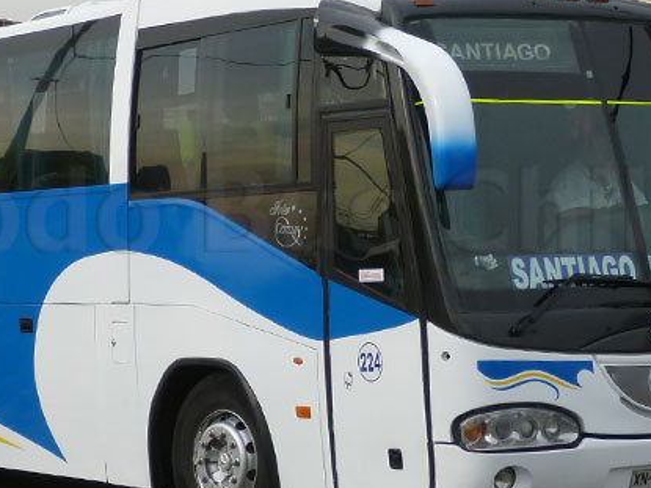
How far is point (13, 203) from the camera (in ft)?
37.9

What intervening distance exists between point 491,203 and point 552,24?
1137 millimetres

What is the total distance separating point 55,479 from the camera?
1424 centimetres

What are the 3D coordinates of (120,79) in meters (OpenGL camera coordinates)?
(-1.23, 0.99, -10.75)

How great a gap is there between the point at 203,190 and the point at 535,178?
80.5 inches

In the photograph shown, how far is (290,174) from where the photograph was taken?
31.0 ft

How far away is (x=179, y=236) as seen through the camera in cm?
1014

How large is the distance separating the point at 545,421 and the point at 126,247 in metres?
3.07

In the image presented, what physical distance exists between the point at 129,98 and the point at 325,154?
1852 millimetres

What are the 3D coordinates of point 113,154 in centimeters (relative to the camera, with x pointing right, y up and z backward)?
(-126, 53, -1071)

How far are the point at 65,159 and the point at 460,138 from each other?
13.1ft

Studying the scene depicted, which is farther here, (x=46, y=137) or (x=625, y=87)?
(x=46, y=137)

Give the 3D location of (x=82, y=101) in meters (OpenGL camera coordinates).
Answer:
(-1.50, 0.88, -11.05)

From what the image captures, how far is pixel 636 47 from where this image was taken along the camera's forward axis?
9536 millimetres

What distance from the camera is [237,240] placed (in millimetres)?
9733

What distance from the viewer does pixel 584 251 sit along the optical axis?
8830 mm

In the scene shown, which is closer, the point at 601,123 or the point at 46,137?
the point at 601,123

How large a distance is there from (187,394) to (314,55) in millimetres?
2181

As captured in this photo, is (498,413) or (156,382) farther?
(156,382)

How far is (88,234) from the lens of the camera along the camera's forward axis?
1087cm

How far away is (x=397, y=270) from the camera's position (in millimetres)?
8785
